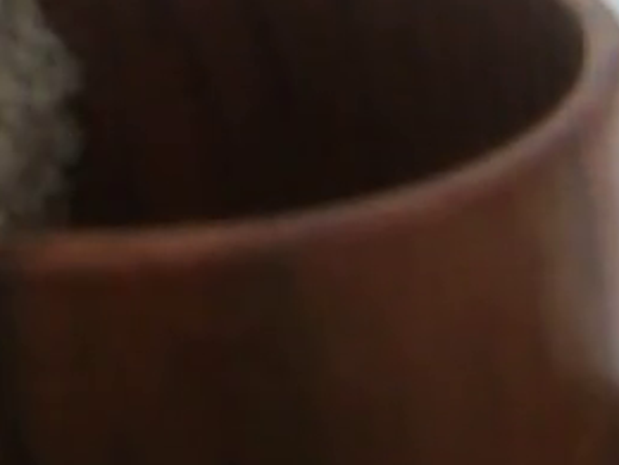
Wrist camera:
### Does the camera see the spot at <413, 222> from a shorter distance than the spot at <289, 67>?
yes

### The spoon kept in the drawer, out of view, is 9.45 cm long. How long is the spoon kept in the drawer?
The spoon in the drawer is 9.45 cm long.

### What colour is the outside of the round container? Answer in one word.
Brown

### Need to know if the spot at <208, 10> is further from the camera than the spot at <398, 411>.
yes

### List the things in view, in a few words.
A cup-like container and something pale and fuzzy

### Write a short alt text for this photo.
A blurry close-up of the curved rim of an open container with a dark inside.

